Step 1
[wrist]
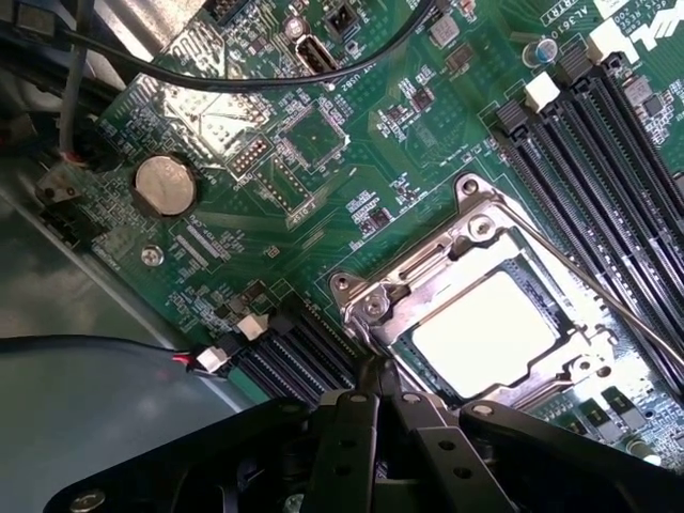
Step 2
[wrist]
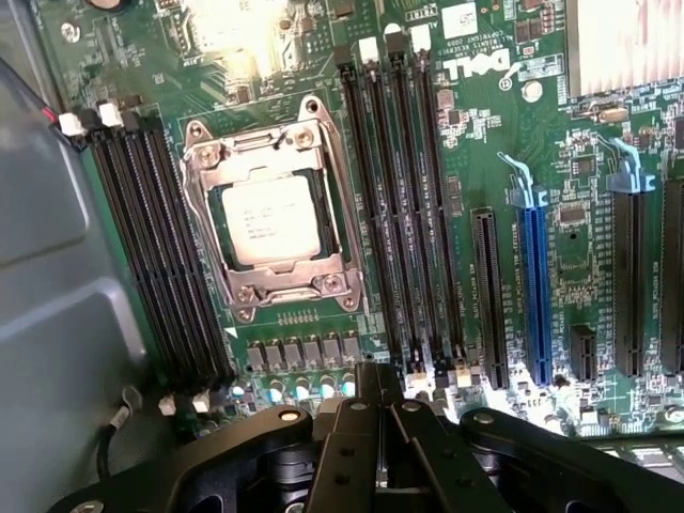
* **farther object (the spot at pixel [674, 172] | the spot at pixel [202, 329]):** the spot at pixel [202, 329]
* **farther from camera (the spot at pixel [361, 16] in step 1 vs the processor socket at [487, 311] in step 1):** the processor socket at [487, 311] in step 1
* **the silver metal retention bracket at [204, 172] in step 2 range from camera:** 19.4 centimeters
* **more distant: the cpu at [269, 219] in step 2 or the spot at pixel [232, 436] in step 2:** the cpu at [269, 219] in step 2
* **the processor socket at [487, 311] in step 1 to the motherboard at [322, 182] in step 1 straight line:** 7.4 centimeters
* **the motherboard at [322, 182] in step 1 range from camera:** 14.4 centimeters
